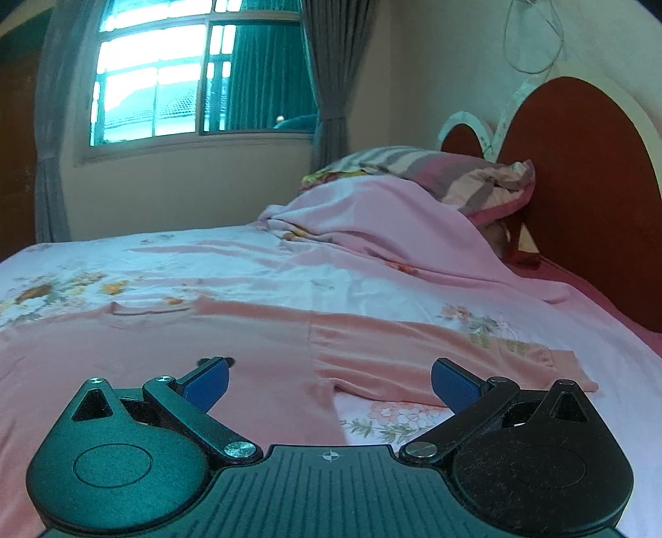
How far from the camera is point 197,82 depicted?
1.490 metres

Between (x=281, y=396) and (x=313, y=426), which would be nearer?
(x=313, y=426)

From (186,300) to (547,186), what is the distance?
0.934 meters

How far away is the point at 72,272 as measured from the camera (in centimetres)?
60.7

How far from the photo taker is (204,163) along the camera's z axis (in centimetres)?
159.5

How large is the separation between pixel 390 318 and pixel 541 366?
9.41 inches

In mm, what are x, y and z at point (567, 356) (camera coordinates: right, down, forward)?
(352, 105, 351)

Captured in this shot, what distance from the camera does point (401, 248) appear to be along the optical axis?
0.639m

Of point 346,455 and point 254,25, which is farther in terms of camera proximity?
point 254,25

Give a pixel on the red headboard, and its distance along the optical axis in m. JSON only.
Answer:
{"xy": [579, 186], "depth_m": 0.573}

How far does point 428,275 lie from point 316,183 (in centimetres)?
51.9

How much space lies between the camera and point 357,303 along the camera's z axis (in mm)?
501

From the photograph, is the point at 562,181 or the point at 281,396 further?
the point at 562,181

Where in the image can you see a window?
[199, 79]

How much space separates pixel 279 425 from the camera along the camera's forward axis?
0.830ft

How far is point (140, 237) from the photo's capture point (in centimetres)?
98.0

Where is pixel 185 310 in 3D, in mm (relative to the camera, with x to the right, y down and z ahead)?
(-233, 40, 451)

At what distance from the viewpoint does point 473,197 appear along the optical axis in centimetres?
66.0

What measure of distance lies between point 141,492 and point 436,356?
380 mm

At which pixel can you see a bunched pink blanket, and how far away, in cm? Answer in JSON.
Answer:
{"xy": [372, 224], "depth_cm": 66.4}

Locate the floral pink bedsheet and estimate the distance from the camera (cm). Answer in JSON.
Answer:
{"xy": [403, 419], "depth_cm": 27.2}
